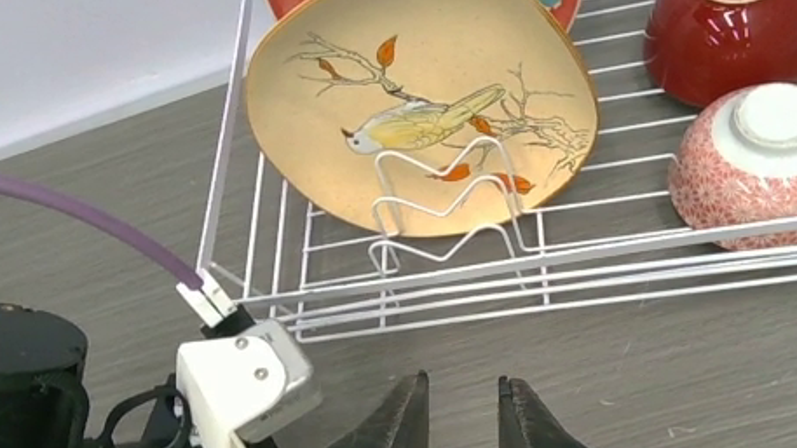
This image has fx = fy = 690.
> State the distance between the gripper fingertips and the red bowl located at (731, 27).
37.7 cm
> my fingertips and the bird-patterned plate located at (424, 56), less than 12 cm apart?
no
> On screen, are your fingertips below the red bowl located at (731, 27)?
yes
